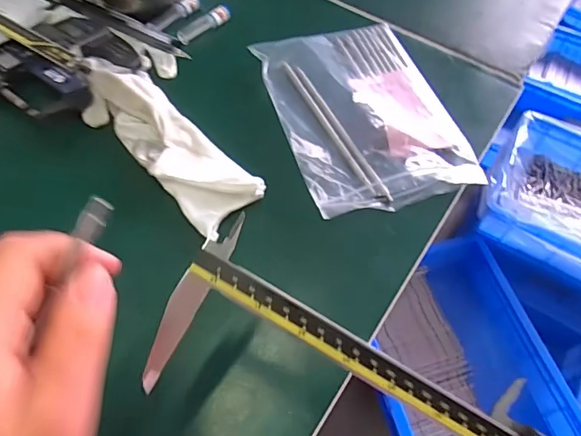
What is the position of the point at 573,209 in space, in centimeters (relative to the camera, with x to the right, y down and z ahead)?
(54.9, -1.7, 89.3)

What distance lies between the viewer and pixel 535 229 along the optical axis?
82.7 cm

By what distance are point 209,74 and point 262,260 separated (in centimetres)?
19.7

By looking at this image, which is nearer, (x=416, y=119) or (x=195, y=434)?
(x=195, y=434)

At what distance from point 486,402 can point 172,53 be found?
884 mm

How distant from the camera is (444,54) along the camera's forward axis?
43.5 cm

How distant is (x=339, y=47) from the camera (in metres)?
0.44

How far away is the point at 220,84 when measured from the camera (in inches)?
17.13

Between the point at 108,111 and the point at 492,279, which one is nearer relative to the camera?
the point at 108,111

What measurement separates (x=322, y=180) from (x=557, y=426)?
743 millimetres

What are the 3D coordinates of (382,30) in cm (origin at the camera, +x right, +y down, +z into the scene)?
(9.0, -18.5, 45.4)

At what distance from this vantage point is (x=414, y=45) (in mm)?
443

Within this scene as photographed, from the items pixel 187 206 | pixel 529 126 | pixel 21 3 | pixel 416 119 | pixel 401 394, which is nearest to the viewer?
pixel 401 394

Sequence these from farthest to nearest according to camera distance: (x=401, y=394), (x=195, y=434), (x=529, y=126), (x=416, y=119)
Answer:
(x=529, y=126) → (x=416, y=119) → (x=195, y=434) → (x=401, y=394)

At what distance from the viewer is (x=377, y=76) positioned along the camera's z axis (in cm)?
42.0

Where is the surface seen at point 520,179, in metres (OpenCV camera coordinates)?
(0.469, -0.079, 0.940)

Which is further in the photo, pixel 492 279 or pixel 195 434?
pixel 492 279

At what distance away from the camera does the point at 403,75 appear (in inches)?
16.66

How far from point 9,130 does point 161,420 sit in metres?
0.26

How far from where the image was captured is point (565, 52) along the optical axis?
1.32 metres

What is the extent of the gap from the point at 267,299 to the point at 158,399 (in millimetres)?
113

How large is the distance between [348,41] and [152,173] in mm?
228

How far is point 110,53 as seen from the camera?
418 mm
